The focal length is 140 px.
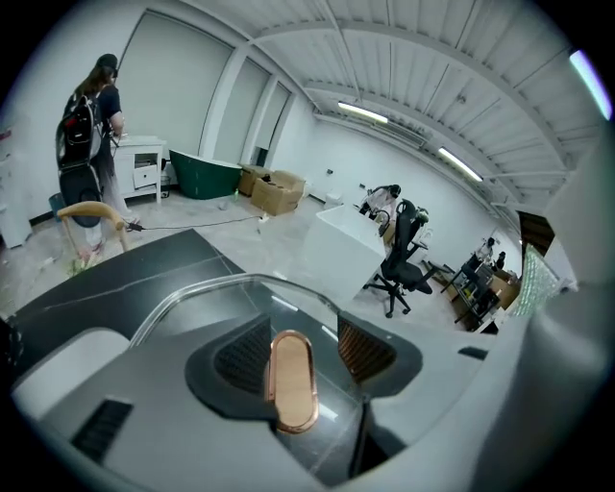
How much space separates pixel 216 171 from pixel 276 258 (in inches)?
68.58

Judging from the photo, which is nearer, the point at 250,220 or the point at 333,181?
the point at 250,220

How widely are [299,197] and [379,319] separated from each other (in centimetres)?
252.1

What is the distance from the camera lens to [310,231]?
1452mm

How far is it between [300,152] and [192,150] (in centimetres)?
330.2

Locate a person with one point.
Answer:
[111, 100]

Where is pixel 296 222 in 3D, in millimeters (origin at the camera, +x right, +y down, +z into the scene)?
(-161, -377, 2591)

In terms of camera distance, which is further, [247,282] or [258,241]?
[258,241]

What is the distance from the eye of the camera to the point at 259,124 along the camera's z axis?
2.581 meters

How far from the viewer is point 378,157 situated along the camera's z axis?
3.688m

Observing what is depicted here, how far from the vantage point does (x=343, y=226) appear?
2332mm

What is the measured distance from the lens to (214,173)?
6.354 feet

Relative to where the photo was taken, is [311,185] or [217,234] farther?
[311,185]

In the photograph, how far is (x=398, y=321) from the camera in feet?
4.545

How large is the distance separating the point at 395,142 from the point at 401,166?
0.726 metres

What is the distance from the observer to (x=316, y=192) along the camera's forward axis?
4852 mm

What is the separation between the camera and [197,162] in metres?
1.600

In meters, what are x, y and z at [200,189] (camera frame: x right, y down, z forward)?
(-1.643, -0.840, 1.906)
